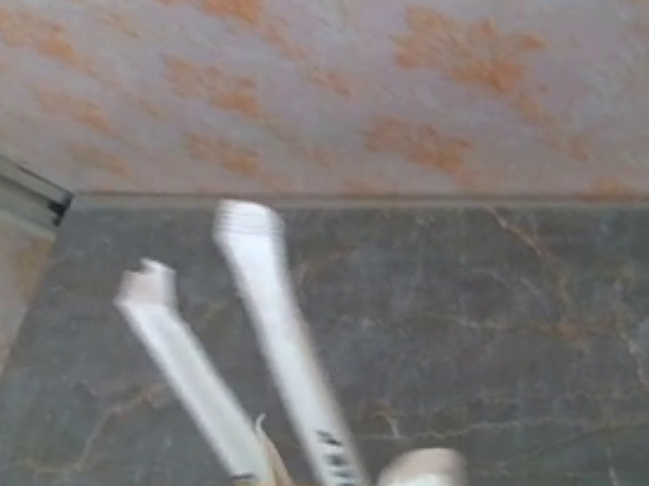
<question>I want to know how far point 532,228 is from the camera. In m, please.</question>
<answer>around 0.384 meters</answer>
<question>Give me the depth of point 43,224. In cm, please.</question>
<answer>around 74.1 centimeters</answer>
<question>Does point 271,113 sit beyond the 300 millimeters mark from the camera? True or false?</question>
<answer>true</answer>
